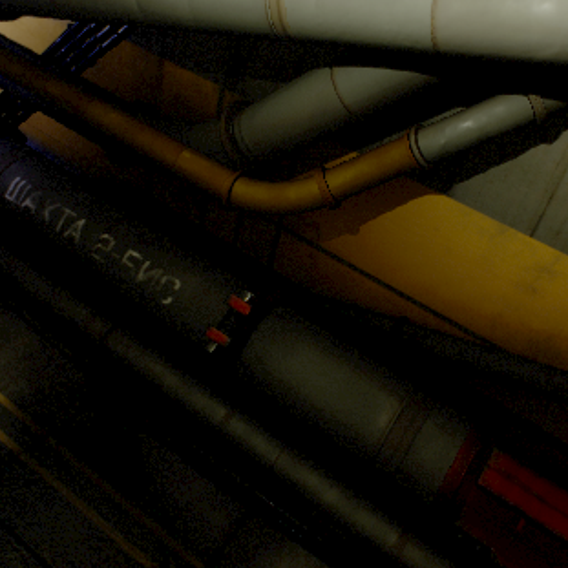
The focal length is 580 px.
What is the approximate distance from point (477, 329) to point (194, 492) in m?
2.55

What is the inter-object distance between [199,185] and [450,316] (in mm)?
2356

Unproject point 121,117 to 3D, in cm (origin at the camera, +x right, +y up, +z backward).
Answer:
(-128, 136, -473)

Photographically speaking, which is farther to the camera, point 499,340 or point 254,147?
point 499,340

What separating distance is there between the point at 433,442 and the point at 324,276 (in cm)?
196

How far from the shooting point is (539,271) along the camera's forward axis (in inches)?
169

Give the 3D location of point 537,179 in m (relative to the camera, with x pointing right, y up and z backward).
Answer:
(1.84, 0.76, -4.01)

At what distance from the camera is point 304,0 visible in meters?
3.16

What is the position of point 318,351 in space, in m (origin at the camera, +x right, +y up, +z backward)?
(0.29, -0.50, -4.59)

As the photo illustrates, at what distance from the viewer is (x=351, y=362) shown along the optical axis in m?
4.54

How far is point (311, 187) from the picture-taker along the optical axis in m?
4.09

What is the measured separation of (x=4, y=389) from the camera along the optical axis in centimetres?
475

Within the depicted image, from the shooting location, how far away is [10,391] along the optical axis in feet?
15.6

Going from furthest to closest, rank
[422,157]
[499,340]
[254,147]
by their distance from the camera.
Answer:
1. [499,340]
2. [254,147]
3. [422,157]

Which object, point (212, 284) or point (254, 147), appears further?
point (212, 284)

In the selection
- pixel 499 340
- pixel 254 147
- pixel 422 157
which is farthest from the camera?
pixel 499 340

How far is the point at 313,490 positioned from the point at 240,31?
314cm

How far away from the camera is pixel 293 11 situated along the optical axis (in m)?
3.24

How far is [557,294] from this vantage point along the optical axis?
430 cm

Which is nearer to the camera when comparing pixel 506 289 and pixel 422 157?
pixel 422 157

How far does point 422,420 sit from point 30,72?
4.33 metres

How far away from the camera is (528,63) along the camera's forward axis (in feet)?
9.00

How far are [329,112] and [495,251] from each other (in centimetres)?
171
